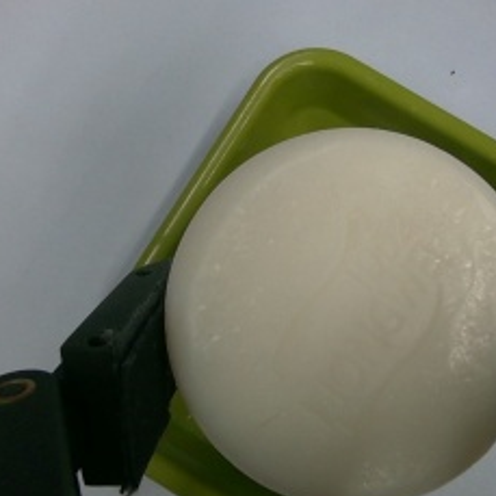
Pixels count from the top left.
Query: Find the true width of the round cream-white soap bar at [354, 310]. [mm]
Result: 61 mm
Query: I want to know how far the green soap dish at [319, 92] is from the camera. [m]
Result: 0.148 m
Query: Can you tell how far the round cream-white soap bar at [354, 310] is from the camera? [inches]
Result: 2.8 in
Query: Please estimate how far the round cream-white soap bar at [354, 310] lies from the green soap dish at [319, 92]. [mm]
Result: 97 mm
